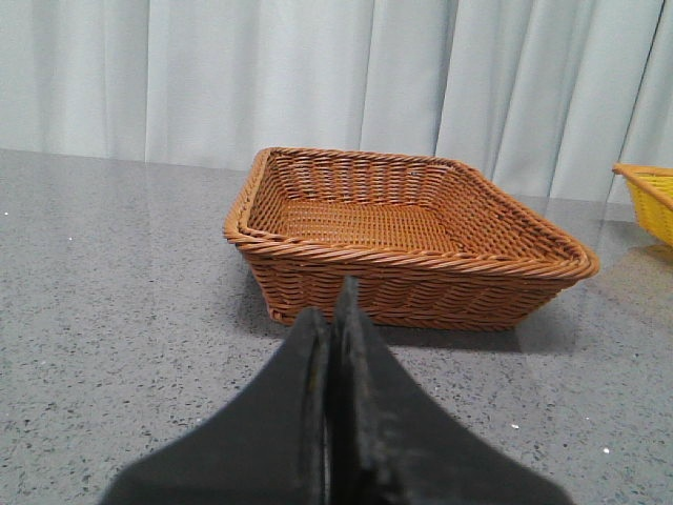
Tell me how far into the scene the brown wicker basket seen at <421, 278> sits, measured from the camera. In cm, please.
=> 31.1 centimetres
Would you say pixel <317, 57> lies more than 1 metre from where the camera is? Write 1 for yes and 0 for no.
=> 0
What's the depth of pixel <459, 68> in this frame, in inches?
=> 29.2 inches
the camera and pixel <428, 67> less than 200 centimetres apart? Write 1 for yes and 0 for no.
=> 1
